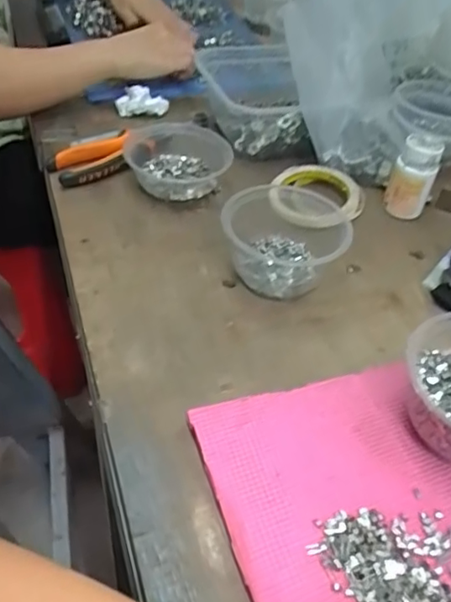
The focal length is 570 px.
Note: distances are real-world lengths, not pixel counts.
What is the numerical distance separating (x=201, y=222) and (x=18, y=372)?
0.451 metres

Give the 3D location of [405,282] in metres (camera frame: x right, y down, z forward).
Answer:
(0.175, -0.018, 0.554)

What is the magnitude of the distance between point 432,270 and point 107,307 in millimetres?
317

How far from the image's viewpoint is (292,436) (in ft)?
1.337

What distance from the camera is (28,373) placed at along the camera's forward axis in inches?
34.78

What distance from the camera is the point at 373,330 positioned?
50.3cm

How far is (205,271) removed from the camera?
53.3 cm

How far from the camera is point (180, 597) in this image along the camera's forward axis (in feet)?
1.105

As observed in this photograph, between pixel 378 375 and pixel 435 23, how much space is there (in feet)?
1.642

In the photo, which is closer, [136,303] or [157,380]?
[157,380]

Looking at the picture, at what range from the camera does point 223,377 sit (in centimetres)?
45.1

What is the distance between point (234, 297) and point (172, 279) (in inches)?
2.43

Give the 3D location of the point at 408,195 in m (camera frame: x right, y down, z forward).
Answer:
(0.195, -0.112, 0.605)

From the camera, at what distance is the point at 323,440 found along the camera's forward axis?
0.411 metres

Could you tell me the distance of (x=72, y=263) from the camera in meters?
0.520

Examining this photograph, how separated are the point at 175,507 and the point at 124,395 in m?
0.094

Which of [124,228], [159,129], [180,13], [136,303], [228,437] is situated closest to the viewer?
[228,437]

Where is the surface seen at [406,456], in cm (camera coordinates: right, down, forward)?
(13.0, 11.1, 40.7)

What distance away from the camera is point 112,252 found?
1.798 ft

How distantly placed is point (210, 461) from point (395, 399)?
0.152m

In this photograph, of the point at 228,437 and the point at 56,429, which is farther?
the point at 56,429

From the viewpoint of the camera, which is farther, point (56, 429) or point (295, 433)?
point (56, 429)

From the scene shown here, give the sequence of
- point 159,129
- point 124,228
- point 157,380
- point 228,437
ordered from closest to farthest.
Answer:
point 228,437 → point 157,380 → point 124,228 → point 159,129
